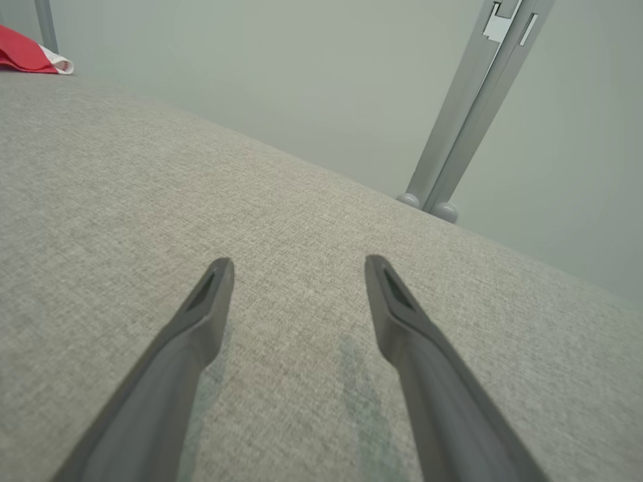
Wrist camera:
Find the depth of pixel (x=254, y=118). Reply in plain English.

Pixel (x=254, y=118) lies at roughly 23.6 inches from the camera.

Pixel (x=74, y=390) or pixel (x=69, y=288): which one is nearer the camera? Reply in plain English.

Between pixel (x=74, y=390) and pixel (x=69, y=288), the one more in the foreground is pixel (x=74, y=390).

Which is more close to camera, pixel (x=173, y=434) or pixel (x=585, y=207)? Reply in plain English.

Of pixel (x=173, y=434) and pixel (x=585, y=207), the lower depth value goes to pixel (x=173, y=434).

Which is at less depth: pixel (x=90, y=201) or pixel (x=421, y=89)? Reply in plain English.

Weighing pixel (x=90, y=201) against pixel (x=421, y=89) for camera distance, the nearer is pixel (x=90, y=201).

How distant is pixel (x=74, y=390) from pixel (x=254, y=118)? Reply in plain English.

Between pixel (x=254, y=118) and pixel (x=74, y=390), the distance is 23.0 inches.

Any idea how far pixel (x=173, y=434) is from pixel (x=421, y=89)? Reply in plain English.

Going straight from pixel (x=173, y=434) to pixel (x=421, y=89) covers 19.8 inches.

